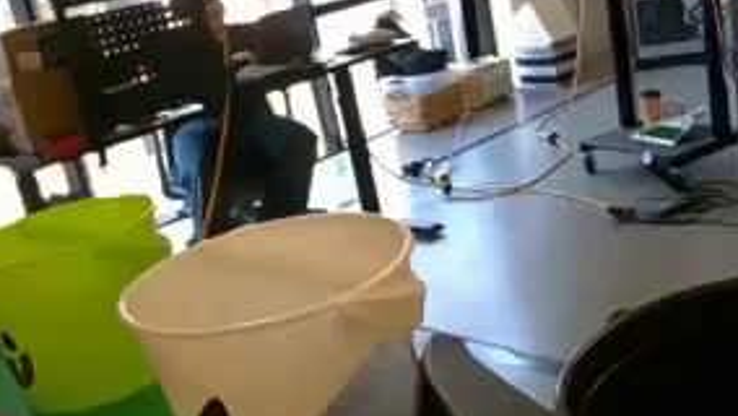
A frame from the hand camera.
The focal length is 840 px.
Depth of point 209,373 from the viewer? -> Its depth is about 35.6 cm.
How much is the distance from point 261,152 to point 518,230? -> ~105.2 cm
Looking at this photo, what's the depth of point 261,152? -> Looks like 325.4 cm.
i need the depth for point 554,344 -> Estimated at 236.9 cm.
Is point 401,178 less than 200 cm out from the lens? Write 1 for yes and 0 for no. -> 0
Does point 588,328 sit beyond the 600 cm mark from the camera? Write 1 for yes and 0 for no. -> 0
